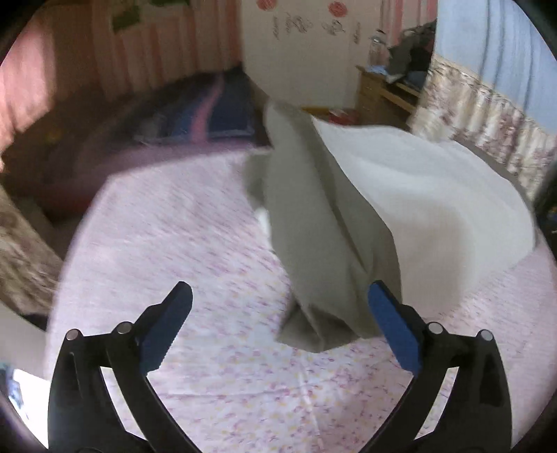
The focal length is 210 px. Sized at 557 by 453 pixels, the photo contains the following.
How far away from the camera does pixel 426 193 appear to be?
213 millimetres

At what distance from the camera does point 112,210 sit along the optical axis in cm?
27.9

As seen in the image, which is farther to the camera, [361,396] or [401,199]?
[401,199]

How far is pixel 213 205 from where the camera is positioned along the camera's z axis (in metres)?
0.279

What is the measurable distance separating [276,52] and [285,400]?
8.208 feet

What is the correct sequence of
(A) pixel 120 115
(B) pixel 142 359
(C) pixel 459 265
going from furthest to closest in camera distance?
(A) pixel 120 115
(C) pixel 459 265
(B) pixel 142 359

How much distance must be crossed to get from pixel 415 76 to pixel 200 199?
150.3cm

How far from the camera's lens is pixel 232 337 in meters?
0.170

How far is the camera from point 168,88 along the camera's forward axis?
68.41 inches

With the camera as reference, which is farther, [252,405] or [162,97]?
[162,97]

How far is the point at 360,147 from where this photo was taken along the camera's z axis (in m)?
0.268

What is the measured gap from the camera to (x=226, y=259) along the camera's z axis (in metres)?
0.225

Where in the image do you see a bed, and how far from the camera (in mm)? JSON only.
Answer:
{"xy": [195, 250], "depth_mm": 232}

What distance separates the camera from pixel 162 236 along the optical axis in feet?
0.804

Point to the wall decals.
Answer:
(306, 25)

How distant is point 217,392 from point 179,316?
0.110m

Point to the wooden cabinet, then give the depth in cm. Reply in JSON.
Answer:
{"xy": [386, 89], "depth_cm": 126.4}

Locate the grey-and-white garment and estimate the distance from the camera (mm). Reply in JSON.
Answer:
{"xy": [400, 195], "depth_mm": 213}

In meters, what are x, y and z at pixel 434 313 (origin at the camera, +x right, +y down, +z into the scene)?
(0.156, 0.090, 0.159)

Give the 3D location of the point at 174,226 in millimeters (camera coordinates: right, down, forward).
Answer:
(-135, 4, 255)

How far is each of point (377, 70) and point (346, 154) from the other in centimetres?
169.7
